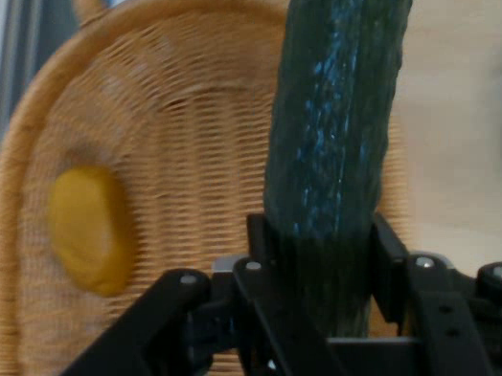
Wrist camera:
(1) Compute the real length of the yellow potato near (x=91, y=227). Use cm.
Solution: about 9.0 cm
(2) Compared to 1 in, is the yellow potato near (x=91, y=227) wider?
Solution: yes
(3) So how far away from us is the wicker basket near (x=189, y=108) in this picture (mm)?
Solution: about 421 mm
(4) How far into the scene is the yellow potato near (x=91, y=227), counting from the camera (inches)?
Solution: about 14.9 in
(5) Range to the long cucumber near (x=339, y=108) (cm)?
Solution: about 15.0 cm
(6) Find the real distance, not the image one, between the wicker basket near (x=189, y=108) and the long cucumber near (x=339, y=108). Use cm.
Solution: about 27.5 cm
